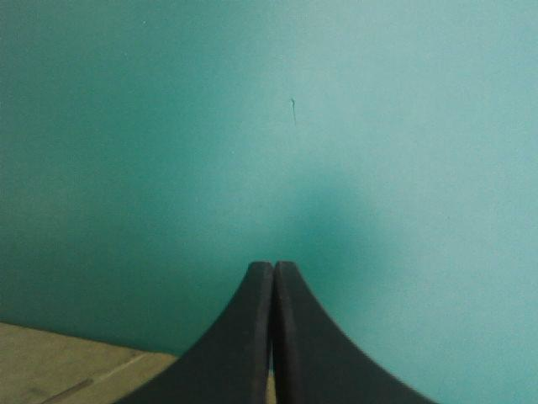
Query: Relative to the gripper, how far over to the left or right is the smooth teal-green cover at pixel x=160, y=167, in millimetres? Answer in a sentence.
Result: In the left-right direction, the smooth teal-green cover at pixel x=160, y=167 is displaced from the claw by 69 mm left.
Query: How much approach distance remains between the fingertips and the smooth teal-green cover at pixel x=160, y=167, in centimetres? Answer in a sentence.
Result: The smooth teal-green cover at pixel x=160, y=167 lies ahead of the gripper tips, along the gripper axis, by 14.1 cm.
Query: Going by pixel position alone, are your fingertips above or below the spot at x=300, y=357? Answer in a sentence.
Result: In the frame, the fingertips are above the spot at x=300, y=357.
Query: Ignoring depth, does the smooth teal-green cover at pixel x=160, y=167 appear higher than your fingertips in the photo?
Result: Yes.
